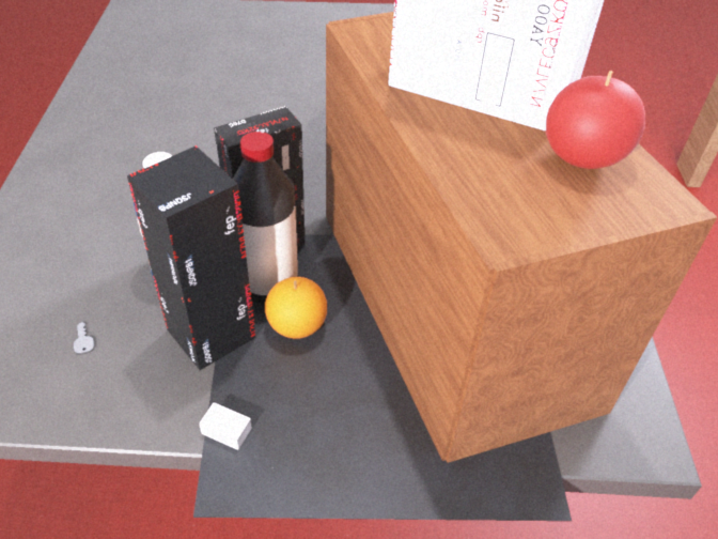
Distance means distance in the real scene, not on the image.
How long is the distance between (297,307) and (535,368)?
24.0 cm

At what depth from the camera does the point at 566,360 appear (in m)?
0.581

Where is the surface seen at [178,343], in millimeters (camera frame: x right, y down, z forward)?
(-187, 77, 719)

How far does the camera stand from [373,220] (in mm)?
680

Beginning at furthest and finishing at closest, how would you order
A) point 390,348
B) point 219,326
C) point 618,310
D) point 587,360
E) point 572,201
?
point 390,348, point 219,326, point 587,360, point 618,310, point 572,201

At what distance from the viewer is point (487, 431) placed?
625mm

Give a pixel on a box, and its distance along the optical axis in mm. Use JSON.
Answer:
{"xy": [196, 252], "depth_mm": 596}

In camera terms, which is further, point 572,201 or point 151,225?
point 151,225

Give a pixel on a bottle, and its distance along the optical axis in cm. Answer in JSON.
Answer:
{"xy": [266, 216], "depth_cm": 67.3}

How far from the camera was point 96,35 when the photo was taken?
1161mm

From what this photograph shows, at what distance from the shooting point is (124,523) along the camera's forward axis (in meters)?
1.422

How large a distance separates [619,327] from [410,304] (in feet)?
0.564

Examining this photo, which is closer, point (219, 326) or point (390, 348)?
point (219, 326)

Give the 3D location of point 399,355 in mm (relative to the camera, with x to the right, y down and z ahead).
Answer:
(40, 86, 700)

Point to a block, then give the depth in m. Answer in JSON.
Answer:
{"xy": [225, 426], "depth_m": 0.639}

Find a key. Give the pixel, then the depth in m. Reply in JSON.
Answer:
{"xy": [83, 341], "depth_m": 0.717}

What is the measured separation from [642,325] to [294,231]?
338 mm

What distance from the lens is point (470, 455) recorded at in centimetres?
64.8

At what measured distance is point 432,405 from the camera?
637 millimetres

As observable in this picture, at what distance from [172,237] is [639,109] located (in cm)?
36.4

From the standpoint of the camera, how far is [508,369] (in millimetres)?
558
